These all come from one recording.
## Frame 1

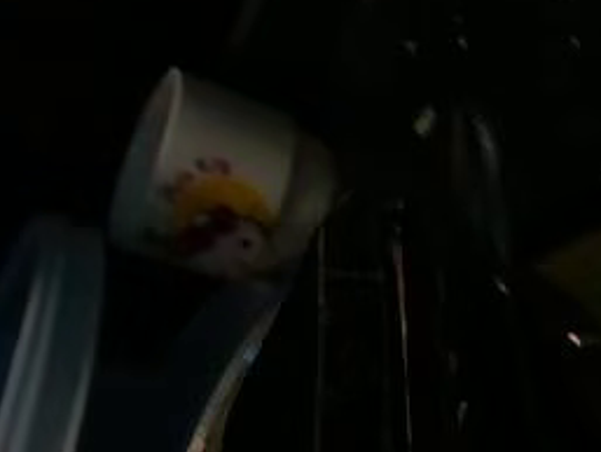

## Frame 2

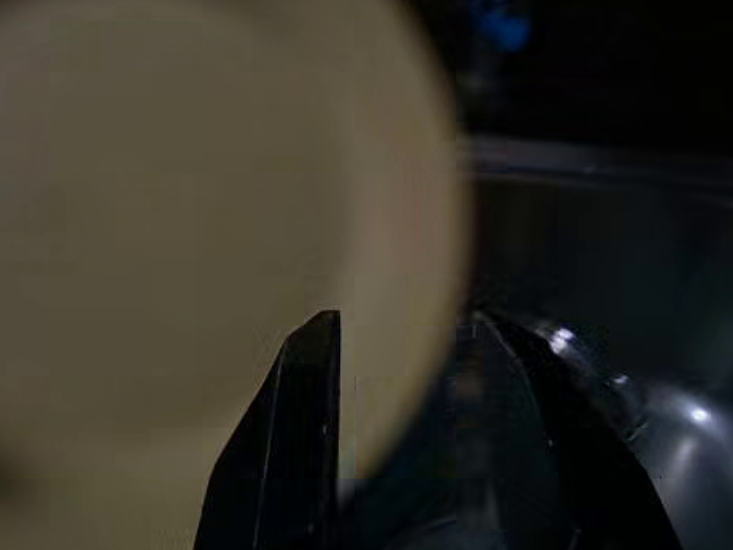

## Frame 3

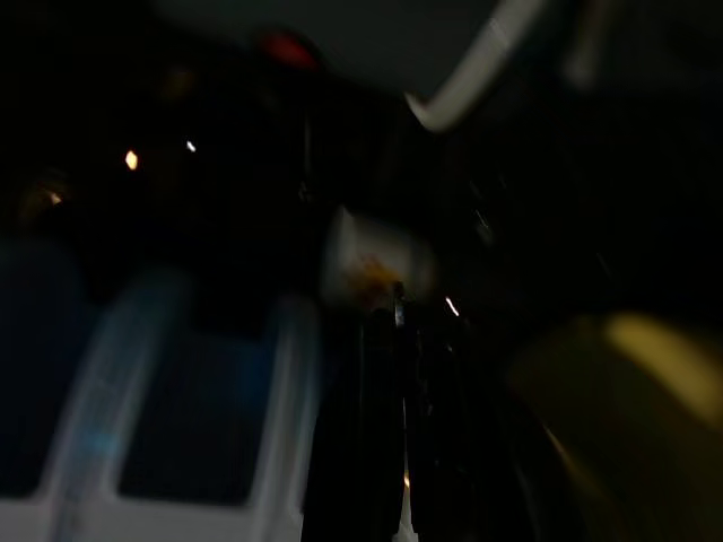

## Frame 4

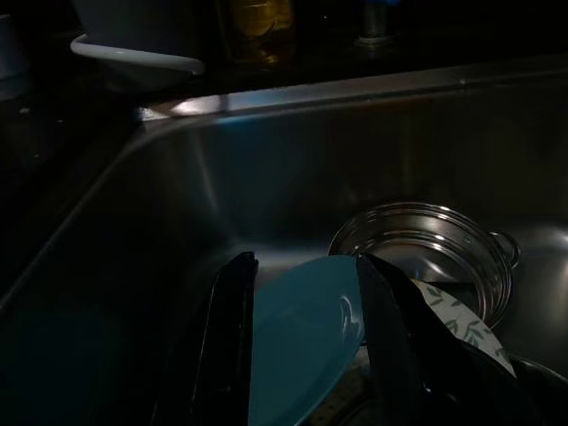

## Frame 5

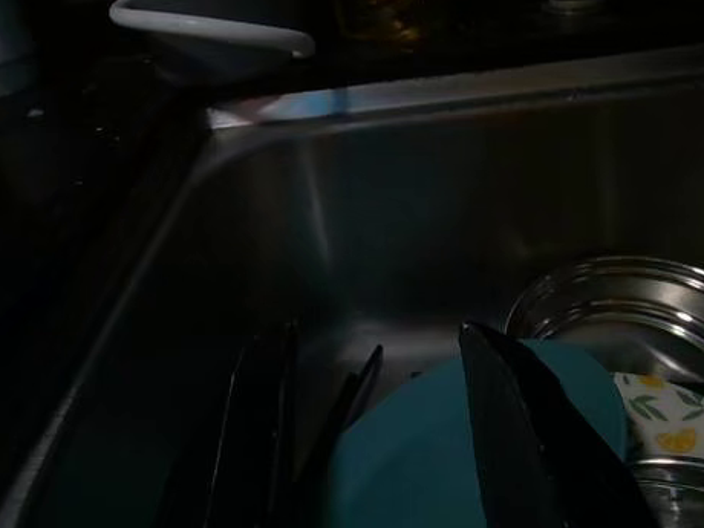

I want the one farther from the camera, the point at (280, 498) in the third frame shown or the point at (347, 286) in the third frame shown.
The point at (347, 286) in the third frame shown.

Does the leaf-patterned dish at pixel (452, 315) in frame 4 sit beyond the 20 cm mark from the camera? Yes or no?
Yes.

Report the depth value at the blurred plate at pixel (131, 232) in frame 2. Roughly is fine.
19 cm.

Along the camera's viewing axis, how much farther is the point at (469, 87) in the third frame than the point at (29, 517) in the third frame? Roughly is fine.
6 cm.

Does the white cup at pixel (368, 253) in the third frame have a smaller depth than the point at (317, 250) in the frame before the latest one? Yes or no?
Yes.

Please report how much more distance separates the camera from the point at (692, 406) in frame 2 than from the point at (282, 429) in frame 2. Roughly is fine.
42 cm.

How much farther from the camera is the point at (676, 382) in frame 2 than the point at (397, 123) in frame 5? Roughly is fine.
10 cm.

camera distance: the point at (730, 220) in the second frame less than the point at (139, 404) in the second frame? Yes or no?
No.

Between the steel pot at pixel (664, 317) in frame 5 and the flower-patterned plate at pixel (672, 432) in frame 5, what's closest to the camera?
The flower-patterned plate.

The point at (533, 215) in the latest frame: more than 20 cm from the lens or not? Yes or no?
Yes.

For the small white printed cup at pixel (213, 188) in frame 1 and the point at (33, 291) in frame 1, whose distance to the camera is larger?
The small white printed cup at pixel (213, 188) in frame 1.

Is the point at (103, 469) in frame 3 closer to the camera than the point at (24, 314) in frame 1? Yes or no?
Yes.

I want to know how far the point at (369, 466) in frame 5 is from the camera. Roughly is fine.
39 cm.

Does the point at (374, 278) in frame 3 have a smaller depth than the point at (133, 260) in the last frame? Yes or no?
No.

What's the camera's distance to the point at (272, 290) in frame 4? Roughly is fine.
41 cm.

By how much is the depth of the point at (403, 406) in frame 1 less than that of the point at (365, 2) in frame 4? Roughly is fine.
32 cm.

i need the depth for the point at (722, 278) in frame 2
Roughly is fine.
45 cm.

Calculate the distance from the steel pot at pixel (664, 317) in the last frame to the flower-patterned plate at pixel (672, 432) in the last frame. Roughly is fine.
11 cm.

